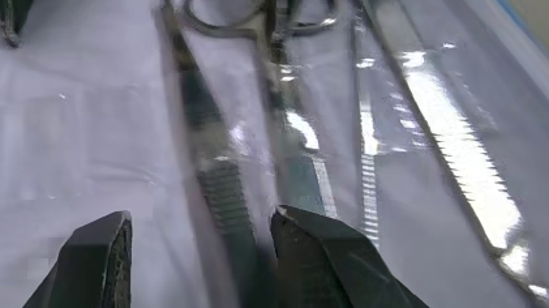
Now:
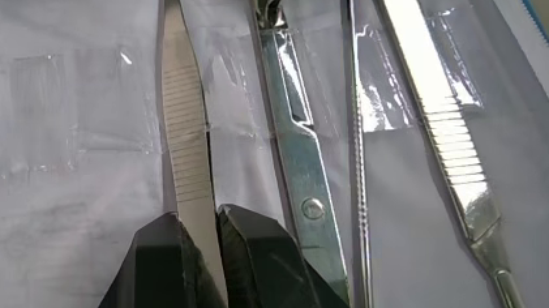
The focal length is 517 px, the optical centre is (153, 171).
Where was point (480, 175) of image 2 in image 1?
[504, 193]
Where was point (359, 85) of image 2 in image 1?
[366, 113]
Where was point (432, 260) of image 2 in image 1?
[458, 280]
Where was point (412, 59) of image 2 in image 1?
[418, 88]
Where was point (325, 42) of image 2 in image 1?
[329, 76]
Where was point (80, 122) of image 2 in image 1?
[89, 154]
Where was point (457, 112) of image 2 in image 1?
[471, 134]
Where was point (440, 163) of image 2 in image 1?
[454, 180]
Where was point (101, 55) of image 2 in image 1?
[111, 96]
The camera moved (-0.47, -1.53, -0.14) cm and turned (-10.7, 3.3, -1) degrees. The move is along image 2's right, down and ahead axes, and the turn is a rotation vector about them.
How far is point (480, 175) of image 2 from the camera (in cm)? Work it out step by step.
Same point in image 1: (504, 193)
Lens distortion: too large to triangulate
Depth by eye ≈ 11.2 cm
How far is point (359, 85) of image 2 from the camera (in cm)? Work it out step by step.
Same point in image 1: (366, 113)
Lens distortion: small
Without the rotation = (366, 113) rotated by (10.7, -3.3, 1) degrees = (341, 18)
Parallax in y = 18 - 85 = -67 px
Pixels from centre = 18 - 171 = -153 px
Depth = (focal length * move down - pixels from centre * move ahead) / parallax = (517 * (-1.53) - (-153) * (-0.14)) / (-67) = (-791.01 - 21.42) / (-67) = -812.43 / (-67) = 12.1 cm
